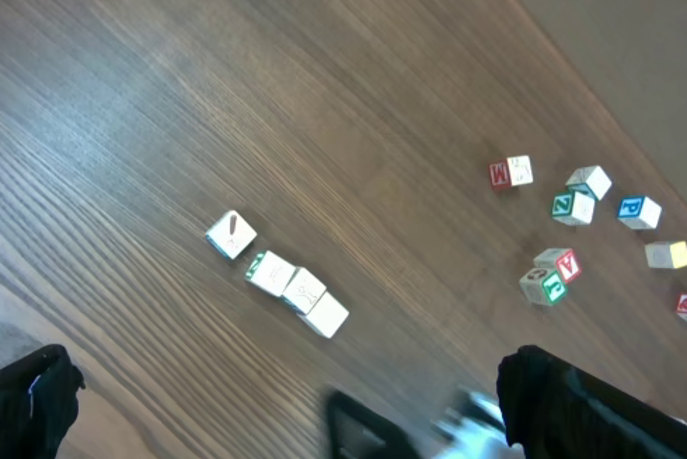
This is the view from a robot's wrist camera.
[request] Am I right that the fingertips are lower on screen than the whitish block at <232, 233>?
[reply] Yes.
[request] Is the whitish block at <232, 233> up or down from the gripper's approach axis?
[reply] In the gripper frame, the vertical direction toward the whitish block at <232, 233> is down.
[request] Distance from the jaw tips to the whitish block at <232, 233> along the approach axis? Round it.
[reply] I'd say 26 centimetres.
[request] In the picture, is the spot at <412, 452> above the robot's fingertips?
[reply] No.
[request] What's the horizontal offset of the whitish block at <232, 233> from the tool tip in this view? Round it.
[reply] For the whitish block at <232, 233>: 5 centimetres to the left.
